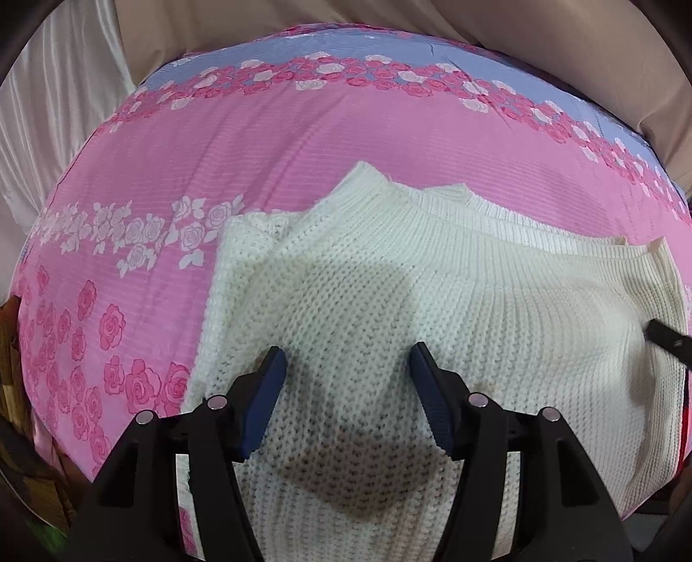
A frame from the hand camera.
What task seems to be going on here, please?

Folding or arranging a garment

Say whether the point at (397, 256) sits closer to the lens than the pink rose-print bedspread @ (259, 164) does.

Yep

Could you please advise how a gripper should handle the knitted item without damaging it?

Pinch a fold of the fabric gently and lift slowly so the knit doesn't snag or stretch.

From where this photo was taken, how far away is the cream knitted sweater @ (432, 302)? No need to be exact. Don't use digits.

One hundred twenty-two millimetres

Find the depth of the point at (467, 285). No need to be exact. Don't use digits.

One hundred twenty-seven millimetres

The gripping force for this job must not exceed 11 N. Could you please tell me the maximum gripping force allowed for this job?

The maximum gripping force allowed is 11 N.

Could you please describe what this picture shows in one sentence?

A cream knitted garment lies on a pink and blue rose-patterned cloth, with black gripper fingers reaching in from the bottom and part of another dark gripper at the right edge.

